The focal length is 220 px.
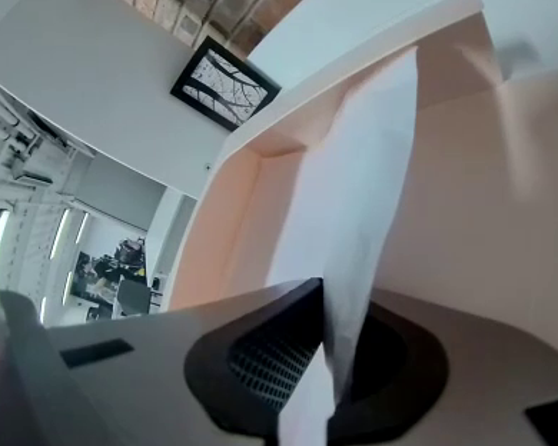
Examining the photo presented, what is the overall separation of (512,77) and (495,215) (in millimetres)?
79

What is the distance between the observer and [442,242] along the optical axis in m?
0.08

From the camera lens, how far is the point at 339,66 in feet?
0.27

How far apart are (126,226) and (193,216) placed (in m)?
2.42

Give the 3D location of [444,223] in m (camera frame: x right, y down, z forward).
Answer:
(0.072, 0.003, 0.079)

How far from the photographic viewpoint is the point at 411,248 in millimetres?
90

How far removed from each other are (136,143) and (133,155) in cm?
1.8

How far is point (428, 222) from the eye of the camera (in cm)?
8.5

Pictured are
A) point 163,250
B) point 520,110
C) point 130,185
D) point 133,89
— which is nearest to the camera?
point 520,110

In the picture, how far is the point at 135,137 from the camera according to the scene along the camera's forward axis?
0.991ft

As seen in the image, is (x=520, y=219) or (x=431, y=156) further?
(x=431, y=156)

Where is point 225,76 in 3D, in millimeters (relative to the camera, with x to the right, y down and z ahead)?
(-100, -238, 312)

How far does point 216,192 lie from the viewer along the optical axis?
171mm

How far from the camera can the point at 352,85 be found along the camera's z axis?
0.255ft

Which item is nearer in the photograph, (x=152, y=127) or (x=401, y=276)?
(x=401, y=276)

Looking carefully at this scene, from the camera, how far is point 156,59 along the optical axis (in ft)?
0.97

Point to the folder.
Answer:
[358,175]

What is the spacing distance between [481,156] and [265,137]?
0.13m
